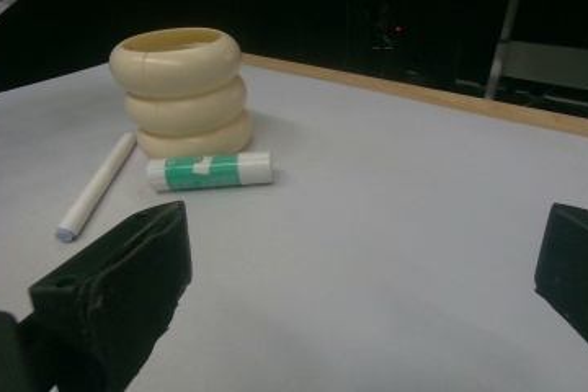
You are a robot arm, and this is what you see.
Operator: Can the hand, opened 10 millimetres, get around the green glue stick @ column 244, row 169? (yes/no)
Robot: No.
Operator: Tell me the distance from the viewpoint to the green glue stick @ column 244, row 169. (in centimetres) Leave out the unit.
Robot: 27.8
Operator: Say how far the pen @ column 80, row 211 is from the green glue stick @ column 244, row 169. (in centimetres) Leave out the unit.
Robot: 12.0
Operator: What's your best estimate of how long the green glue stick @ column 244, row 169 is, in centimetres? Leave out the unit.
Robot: 9.5
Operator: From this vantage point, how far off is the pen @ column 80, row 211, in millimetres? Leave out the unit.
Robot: 254
